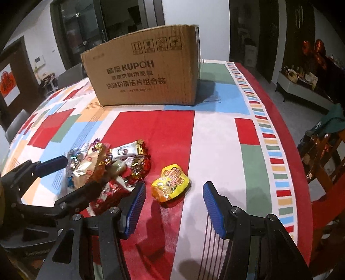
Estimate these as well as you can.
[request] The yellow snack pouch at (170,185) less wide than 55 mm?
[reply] Yes
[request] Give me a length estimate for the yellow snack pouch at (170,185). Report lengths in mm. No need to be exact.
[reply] Approximately 43 mm
